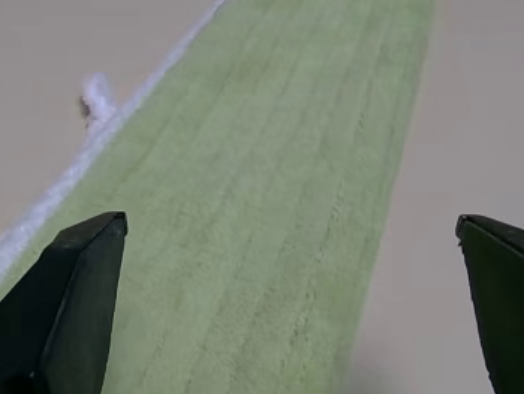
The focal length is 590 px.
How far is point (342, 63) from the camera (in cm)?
24.9
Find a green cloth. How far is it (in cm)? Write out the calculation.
Location: (252, 171)
Edge pixels: (93, 164), (377, 239)
Span in the image = sqrt((377 - 93)^2 + (239 - 164)^2) = 294 px
Physical span ≈ 10.1 cm
Depth = focal length * physical span / span in the image = 590 * 10.1 / 294 = 20.3 cm
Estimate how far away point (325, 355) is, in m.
0.163
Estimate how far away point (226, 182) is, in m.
0.202
